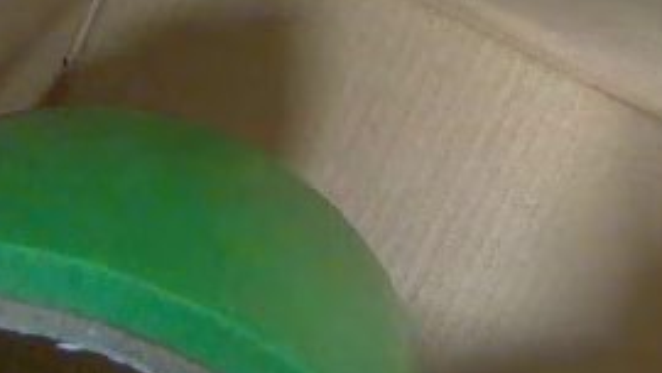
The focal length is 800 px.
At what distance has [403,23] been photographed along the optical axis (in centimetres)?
16.5

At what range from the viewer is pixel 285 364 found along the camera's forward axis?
6.2 cm

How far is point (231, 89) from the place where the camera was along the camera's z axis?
0.172 metres

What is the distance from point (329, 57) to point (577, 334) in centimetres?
8.0

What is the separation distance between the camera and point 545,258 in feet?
0.553

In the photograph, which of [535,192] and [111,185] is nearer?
[111,185]

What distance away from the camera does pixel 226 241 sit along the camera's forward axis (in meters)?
0.074

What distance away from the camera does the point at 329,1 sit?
16.6cm

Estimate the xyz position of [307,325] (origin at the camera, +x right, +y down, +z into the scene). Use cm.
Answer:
(-0.2, 1.2, 7.0)

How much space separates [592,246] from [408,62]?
56 millimetres

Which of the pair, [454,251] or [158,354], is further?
[454,251]

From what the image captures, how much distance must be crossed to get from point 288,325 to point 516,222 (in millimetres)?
110

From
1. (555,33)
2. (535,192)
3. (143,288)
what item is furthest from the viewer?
(535,192)

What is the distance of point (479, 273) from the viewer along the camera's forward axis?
0.560ft

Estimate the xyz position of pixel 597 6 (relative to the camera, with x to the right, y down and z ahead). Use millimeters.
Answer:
(32, -21, 91)

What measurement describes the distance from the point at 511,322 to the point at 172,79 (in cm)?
9.0

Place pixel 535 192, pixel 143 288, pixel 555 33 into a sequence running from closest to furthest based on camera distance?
pixel 143 288
pixel 555 33
pixel 535 192

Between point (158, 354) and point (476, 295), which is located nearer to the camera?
point (158, 354)

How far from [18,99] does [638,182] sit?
0.423 ft

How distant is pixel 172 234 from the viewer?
0.226ft

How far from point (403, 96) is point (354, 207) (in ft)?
0.085

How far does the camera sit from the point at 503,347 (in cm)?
17.2

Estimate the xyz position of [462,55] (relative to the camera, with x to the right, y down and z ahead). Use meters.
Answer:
(0.028, -0.028, 0.165)
